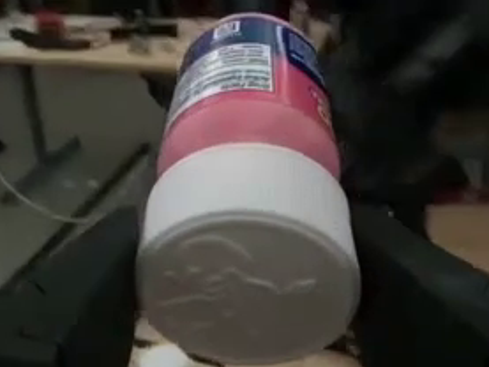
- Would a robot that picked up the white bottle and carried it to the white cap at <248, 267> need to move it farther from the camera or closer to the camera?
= closer
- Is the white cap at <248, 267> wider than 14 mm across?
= yes
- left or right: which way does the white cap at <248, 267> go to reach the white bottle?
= left
